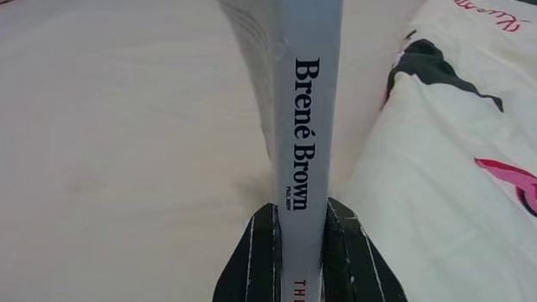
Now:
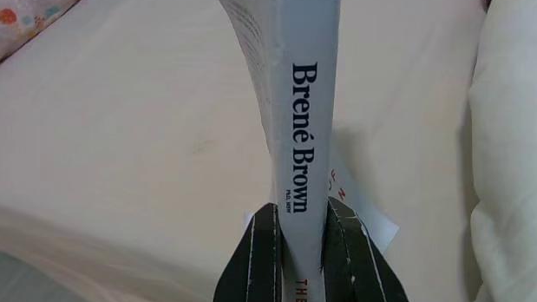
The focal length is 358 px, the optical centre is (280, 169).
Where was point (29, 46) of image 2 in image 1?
out of view
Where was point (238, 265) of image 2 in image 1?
on the gripper
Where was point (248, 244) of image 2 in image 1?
on the gripper
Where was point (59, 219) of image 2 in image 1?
out of view
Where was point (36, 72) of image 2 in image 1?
out of view
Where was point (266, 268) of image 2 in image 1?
on the gripper
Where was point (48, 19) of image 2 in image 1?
out of view
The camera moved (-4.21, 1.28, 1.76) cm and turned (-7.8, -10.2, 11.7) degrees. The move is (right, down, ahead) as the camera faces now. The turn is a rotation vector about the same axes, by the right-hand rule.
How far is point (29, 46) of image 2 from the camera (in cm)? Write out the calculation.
Same point in image 1: out of view, so can't triangulate
Depth ≈ 90.4 cm
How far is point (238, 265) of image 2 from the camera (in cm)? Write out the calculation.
Same point in image 1: it moves with the camera, so can't triangulate
Depth ≈ 7.7 cm
